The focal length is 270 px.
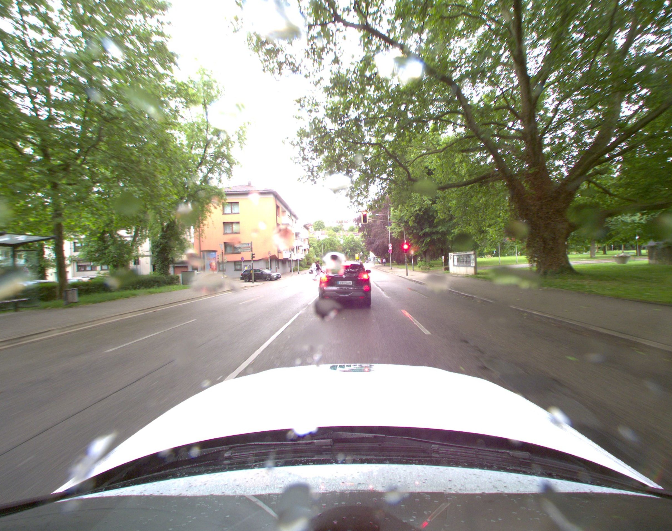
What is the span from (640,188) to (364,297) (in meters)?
19.6

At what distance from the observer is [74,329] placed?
26.8 feet

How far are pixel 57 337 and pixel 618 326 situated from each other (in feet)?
42.4

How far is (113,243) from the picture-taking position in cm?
2345

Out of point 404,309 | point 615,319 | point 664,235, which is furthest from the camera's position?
point 664,235

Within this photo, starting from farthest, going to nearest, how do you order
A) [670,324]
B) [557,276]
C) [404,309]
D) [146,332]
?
[557,276] > [404,309] > [146,332] > [670,324]

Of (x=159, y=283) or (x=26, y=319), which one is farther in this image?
(x=159, y=283)

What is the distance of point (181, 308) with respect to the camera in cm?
1137

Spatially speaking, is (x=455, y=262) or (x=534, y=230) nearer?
(x=534, y=230)

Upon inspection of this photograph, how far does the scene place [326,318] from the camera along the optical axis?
28.5 feet

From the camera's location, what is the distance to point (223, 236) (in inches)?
1518

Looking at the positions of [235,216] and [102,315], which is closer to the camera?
[102,315]

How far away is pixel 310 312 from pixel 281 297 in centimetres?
474

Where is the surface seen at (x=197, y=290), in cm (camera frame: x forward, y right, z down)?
(1791, -890, 158)

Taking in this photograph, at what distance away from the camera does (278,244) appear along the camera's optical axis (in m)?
42.9

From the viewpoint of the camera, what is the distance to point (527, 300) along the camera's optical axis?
8477 mm

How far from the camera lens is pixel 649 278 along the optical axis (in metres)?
10.7

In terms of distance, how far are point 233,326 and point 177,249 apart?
18256 mm

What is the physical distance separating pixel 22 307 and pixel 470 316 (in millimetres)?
16143

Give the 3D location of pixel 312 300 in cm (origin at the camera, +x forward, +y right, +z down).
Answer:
(1097, -92, 141)

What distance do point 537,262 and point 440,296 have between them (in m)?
5.97

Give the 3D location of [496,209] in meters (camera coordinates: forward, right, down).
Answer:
(20.65, 12.68, -4.31)

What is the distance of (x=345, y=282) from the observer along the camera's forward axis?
29.4 ft
